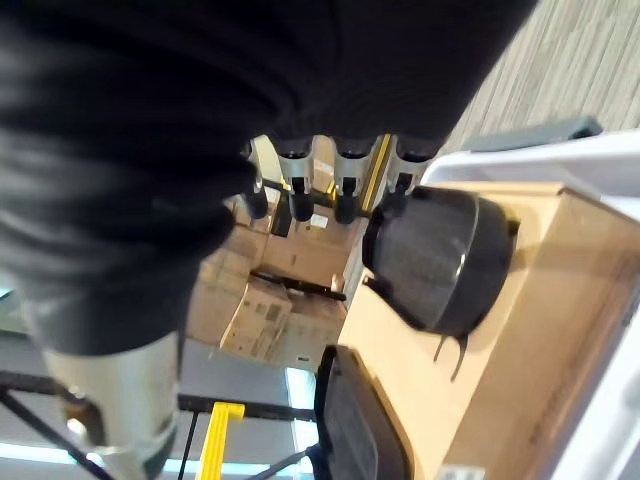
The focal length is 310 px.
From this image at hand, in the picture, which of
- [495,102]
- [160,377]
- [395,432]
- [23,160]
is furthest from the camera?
[495,102]

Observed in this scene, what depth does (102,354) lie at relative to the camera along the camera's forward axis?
0.10 m

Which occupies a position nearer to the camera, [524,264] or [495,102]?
[524,264]

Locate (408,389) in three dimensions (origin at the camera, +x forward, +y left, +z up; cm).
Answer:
(34.0, -11.3, -14.6)

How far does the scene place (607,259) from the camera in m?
0.23

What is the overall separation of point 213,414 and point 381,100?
2.880 feet

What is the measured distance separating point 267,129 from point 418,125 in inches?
1.86

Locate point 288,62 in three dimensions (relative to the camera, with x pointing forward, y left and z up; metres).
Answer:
(0.068, 0.003, 0.042)

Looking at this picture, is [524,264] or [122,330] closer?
[122,330]

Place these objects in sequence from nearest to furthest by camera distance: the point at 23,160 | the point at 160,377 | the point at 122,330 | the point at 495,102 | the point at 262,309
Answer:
the point at 23,160
the point at 122,330
the point at 160,377
the point at 495,102
the point at 262,309

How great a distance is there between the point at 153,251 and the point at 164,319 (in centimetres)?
4.6

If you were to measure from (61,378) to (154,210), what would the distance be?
0.11 meters

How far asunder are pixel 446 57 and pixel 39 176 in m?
0.09

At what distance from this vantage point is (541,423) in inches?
10.22

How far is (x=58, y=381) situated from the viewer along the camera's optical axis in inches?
5.22

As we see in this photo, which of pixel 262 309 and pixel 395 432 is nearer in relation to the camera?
pixel 395 432

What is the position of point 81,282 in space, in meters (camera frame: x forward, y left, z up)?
(0.073, 0.051, -0.006)

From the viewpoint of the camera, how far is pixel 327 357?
1.709 ft

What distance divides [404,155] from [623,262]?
0.23 m

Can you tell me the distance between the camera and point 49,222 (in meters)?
0.07

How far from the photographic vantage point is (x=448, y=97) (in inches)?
3.38

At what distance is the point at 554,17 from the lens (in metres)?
0.84

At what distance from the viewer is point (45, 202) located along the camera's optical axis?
0.07 m
